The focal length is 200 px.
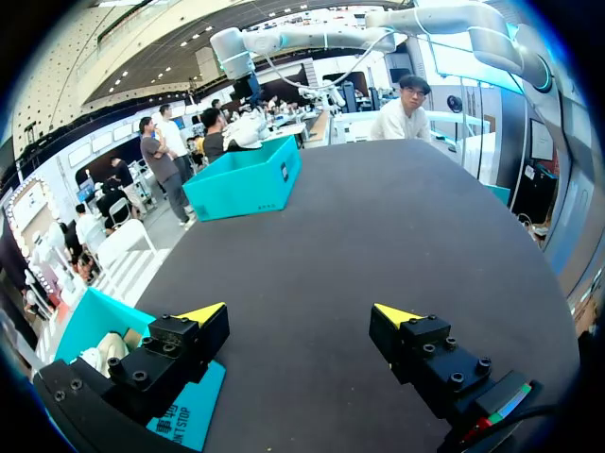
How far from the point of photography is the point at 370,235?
1.253 feet

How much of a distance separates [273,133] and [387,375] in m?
2.490

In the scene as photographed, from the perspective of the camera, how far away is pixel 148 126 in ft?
5.400

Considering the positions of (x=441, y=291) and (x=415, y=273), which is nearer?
(x=441, y=291)

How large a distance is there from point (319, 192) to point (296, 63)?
772.8 cm

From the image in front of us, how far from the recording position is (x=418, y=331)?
60 mm

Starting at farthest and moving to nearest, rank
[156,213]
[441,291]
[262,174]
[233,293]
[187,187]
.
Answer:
1. [156,213]
2. [187,187]
3. [262,174]
4. [233,293]
5. [441,291]

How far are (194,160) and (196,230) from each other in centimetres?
496.4

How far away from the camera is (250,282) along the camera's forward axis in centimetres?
35.3

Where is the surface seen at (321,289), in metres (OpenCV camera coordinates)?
(0.034, 0.093, 0.309)

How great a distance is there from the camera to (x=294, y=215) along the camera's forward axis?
0.506 m

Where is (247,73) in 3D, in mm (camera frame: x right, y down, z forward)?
(-174, -518, 485)

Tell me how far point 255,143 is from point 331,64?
7.409 meters

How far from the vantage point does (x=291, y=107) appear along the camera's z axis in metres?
4.670

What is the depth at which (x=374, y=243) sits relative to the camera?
1.185ft

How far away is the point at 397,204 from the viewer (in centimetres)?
44.5

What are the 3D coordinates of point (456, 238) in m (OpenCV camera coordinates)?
(0.310, 0.014, 0.310)

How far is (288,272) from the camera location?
356mm

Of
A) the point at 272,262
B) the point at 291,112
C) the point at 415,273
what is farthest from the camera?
the point at 291,112

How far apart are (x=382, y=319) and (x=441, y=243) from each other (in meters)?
0.324

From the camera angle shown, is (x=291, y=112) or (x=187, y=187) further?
(x=291, y=112)

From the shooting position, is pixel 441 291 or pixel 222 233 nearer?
pixel 441 291

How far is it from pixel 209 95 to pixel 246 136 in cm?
854.3
